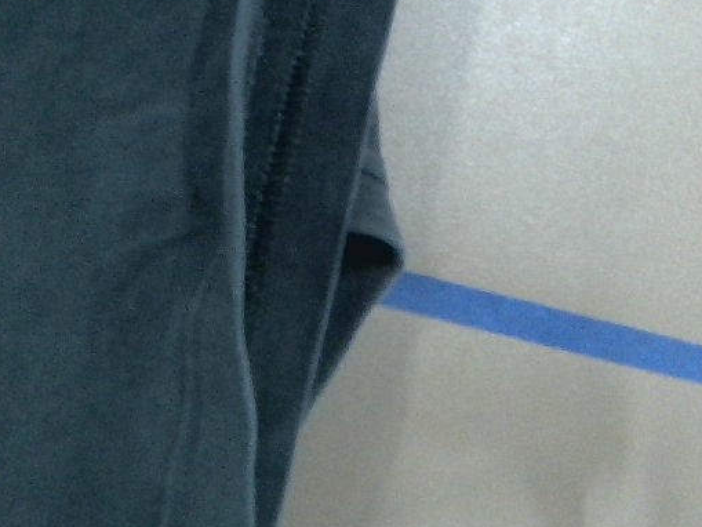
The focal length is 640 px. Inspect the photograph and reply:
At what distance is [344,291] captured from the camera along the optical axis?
0.488ft

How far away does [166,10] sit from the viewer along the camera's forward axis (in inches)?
5.74

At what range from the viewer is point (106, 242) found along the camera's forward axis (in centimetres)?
13.9

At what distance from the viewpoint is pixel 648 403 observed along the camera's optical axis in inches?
6.45

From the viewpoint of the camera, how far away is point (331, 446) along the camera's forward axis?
15.5 cm

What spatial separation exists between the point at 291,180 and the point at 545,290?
7.0cm

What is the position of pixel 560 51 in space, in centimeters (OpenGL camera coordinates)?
(5.5, 5.6, -16.5)

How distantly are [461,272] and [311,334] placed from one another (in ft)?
0.143

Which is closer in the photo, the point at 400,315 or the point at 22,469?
the point at 22,469

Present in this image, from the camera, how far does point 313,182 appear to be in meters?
0.143

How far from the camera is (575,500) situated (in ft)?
0.528

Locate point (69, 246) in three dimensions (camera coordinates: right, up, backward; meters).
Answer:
(-0.061, 0.004, -0.139)

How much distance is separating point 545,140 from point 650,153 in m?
0.029

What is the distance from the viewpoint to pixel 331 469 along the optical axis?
15.5 centimetres

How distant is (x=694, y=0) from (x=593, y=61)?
35 millimetres

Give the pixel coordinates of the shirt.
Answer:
(87,246)

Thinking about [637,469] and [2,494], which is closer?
[2,494]
